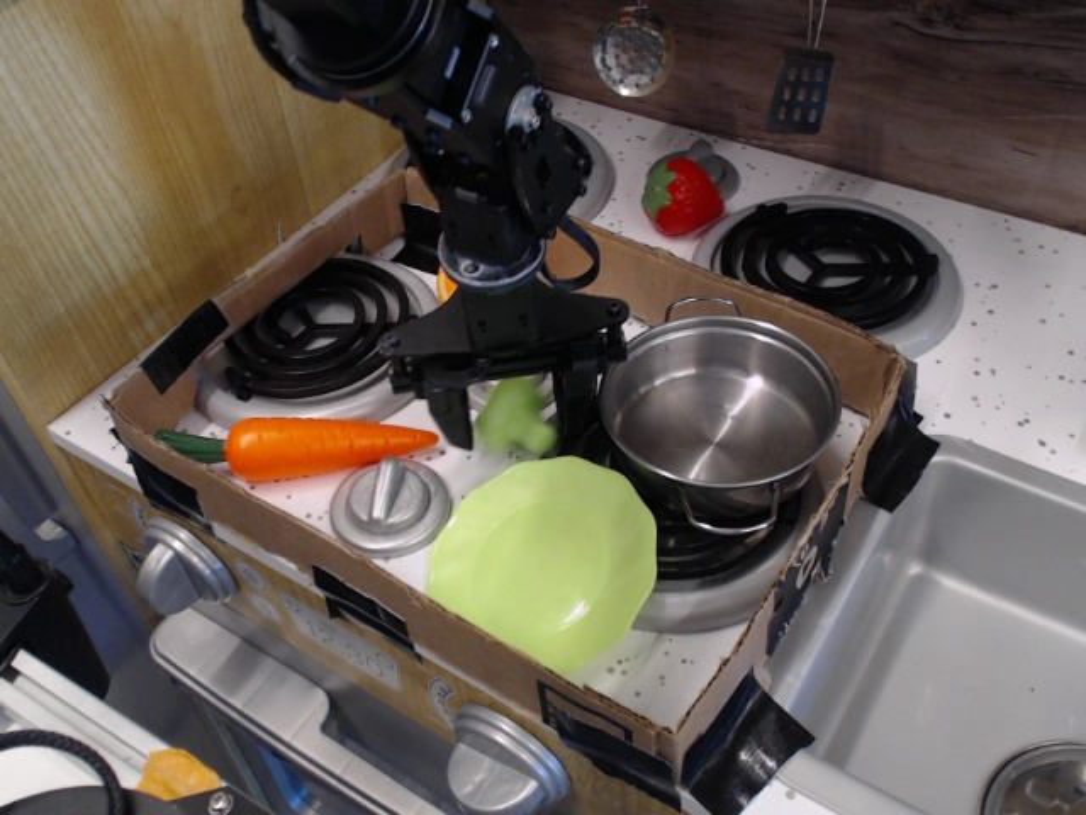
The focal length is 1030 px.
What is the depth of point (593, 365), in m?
0.422
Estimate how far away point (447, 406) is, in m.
0.431
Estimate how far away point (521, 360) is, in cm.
42.9
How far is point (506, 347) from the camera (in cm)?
41.1
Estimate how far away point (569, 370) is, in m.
0.429
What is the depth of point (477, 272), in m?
0.374
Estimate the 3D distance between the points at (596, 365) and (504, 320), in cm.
4.7
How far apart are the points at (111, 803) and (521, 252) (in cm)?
21.6
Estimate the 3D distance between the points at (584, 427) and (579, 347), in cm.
4.6
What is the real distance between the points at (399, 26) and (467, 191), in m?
0.102
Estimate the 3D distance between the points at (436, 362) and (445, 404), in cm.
1.9
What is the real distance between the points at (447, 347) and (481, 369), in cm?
2.2
